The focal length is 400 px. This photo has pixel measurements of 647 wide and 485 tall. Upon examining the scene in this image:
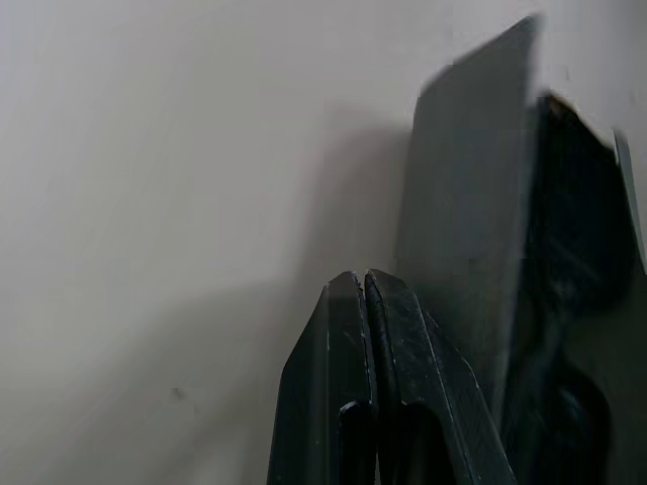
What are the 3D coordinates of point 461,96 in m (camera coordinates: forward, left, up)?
(0.101, -0.035, 0.038)

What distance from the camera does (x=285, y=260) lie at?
10.8cm

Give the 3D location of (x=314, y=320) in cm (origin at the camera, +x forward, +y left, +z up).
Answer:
(7.3, 0.2, -1.3)

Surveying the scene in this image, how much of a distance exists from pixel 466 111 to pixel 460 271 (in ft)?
0.136

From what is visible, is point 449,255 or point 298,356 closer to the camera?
point 298,356

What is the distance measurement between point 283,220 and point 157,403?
0.179ft

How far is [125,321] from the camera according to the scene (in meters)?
0.093

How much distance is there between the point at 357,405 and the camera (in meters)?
0.058

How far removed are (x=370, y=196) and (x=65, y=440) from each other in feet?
0.314

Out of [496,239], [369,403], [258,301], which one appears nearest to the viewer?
[369,403]

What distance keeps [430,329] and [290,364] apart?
0.025m

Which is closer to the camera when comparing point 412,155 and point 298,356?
point 298,356

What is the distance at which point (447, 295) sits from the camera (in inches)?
3.35

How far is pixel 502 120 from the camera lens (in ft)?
0.285

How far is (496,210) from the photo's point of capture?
8.1 cm

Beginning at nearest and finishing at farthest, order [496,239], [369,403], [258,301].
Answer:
[369,403] < [496,239] < [258,301]

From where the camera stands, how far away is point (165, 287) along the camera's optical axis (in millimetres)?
97

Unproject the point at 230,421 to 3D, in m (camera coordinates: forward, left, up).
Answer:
(0.093, 0.022, -0.041)

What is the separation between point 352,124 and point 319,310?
72 mm

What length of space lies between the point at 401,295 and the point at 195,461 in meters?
0.060

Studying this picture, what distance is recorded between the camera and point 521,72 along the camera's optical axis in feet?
0.281

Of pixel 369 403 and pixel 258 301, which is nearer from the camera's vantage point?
pixel 369 403

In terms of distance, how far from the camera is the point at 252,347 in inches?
3.90
